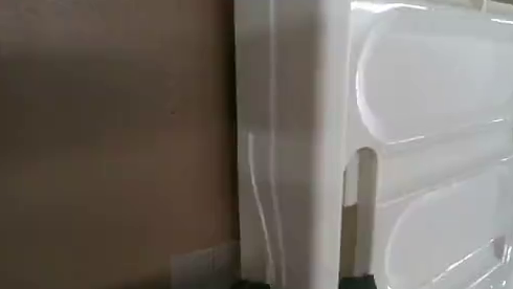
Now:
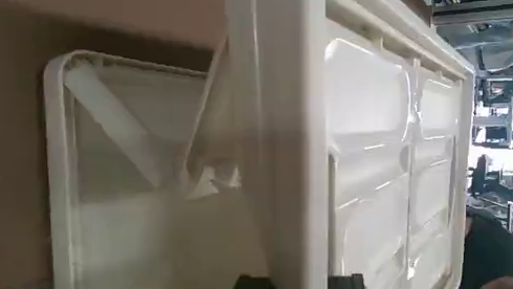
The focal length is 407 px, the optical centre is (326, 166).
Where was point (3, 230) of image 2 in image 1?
[182, 176]
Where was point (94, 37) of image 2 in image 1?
out of view
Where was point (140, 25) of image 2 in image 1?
out of view
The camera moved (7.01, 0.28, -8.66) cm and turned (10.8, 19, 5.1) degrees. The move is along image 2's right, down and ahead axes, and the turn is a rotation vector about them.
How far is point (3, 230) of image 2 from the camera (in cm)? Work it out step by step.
Same point in image 1: (182, 176)
Lens distortion: small
Without the rotation = (182, 176) rotated by (-10.8, -19, -5.1) degrees = (0, 288)
Shift in y = 288 - 230 = 58 px
Pixels from centre = 288 - 166 = 122 px
Depth = (focal length * move down - pixels from centre * move ahead) / shift = (407 * 0.28 - 122 * (-8.66)) / 58 = (113.96 - (-1056.52)) / 58 = 1170.48 / 58 = 20.2 cm
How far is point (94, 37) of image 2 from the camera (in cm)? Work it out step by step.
Same point in image 1: out of view, so can't triangulate
Depth by eye ~ 23.9 cm
